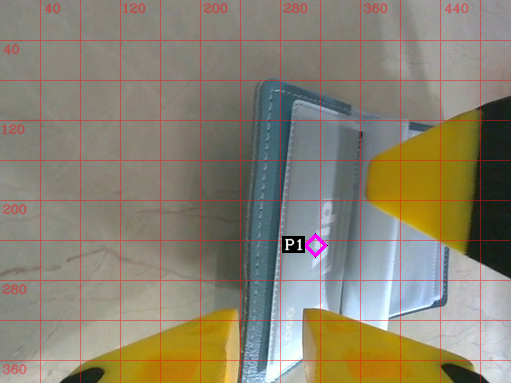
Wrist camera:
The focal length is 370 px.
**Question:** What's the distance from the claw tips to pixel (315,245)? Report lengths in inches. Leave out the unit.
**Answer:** 1.8

